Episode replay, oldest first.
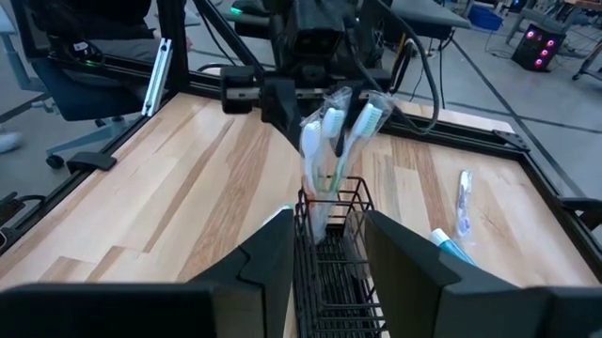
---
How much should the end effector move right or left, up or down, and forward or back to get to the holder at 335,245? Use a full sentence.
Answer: For the tool tip to get to the holder at 335,245, move it 0.032 metres to the right, 0.167 metres down and 0.231 metres forward.
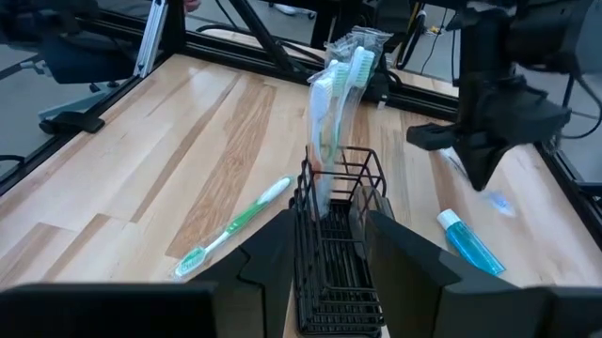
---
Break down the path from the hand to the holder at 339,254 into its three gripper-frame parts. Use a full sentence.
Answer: The end effector reaches the holder at 339,254 with its fingertips after moving 0.031 metres to the right, 0.143 metres down and 0.180 metres forward.
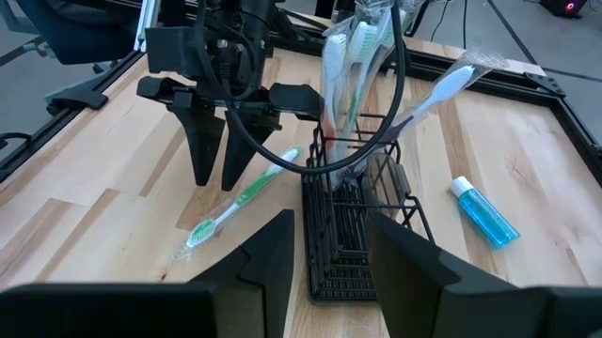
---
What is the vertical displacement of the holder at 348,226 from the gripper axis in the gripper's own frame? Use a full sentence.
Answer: From the hand camera's perspective, the holder at 348,226 is offset from the gripper centerline by 0.111 metres down.
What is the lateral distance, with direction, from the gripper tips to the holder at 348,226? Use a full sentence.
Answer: In the left-right direction, the holder at 348,226 is displaced from the claw by 0.039 metres to the right.
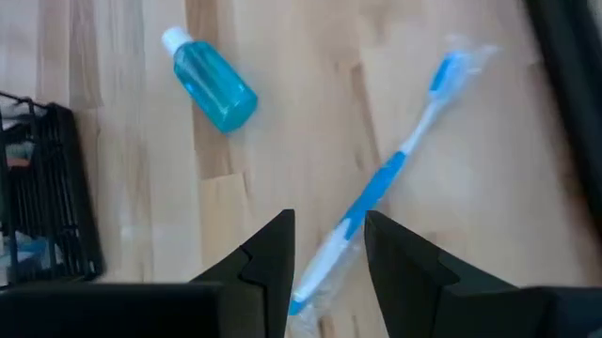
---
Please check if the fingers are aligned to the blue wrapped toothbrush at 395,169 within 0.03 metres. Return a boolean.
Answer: False
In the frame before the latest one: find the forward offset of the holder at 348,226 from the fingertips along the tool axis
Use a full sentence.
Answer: The forward distance from the fingertips along the gripper's axis to the holder at 348,226 is 0.185 metres.
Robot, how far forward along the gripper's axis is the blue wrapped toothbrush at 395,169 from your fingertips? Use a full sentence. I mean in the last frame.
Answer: Only counting the approach direction, the blue wrapped toothbrush at 395,169 is forward of the fingertip plane by 0.072 metres.
